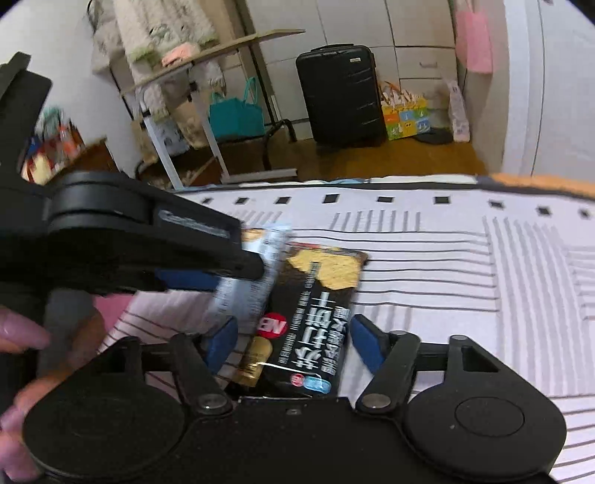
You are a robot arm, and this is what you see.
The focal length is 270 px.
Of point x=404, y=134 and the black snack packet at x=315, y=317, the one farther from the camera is point x=404, y=134.
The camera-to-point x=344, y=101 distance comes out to 115.1 cm.
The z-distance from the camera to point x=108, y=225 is 7.7 cm.
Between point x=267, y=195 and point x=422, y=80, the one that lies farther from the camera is point x=422, y=80.
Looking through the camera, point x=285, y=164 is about 136.2 cm away.
